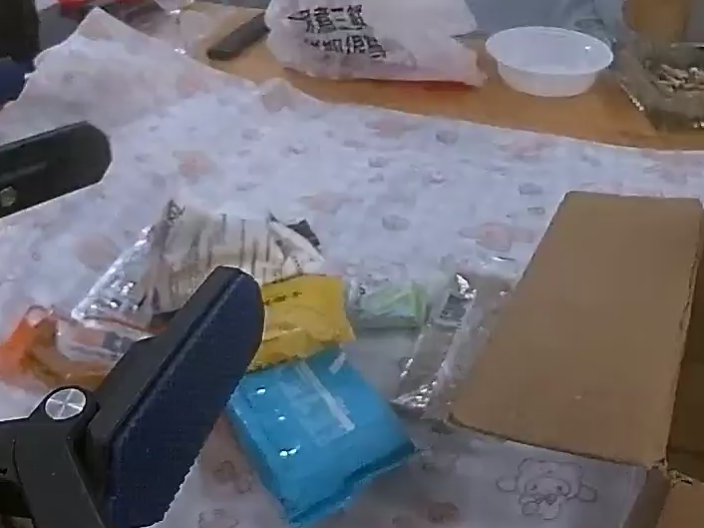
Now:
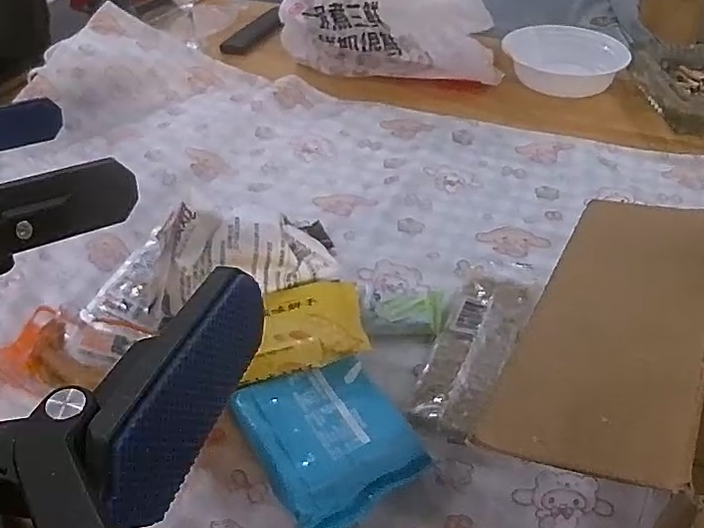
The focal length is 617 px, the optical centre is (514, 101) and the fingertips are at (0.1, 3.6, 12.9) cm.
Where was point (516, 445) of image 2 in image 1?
[491, 423]
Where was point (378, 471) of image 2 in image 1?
[363, 458]
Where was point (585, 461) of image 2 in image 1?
[559, 438]
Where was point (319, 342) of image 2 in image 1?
[304, 333]
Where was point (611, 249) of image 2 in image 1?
[587, 237]
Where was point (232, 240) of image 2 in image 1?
[219, 235]
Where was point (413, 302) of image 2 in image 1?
[398, 296]
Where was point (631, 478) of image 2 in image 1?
[605, 454]
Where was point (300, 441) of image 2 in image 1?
[286, 430]
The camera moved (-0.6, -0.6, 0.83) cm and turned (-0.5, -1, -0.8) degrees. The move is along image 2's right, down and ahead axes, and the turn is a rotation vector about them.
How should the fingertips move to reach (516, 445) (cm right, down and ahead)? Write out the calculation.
Match in image 1: (491, 423)
Lens distortion: too large to triangulate
Depth ≈ 17.3 cm
Right of the camera ≈ 0.0 cm
Down from the camera ≈ 10.8 cm
From the fingertips = (right, down, depth) - fingertips = (0.0, 10.8, 17.3) - (0.1, 3.6, 12.9) = (-0.1, 7.2, 4.4) cm
Is that point where the fingertips would close? no
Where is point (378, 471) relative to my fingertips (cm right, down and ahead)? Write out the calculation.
Match in image 1: (363, 458)
Lens distortion: too large to triangulate
Depth ≈ 23.2 cm
Right of the camera ≈ -6.0 cm
Down from the camera ≈ 16.3 cm
From the fingertips = (right, down, depth) - fingertips = (-6.0, 16.3, 23.2) - (0.1, 3.6, 12.9) = (-6.1, 12.7, 10.3) cm
Is that point where the fingertips would close? no
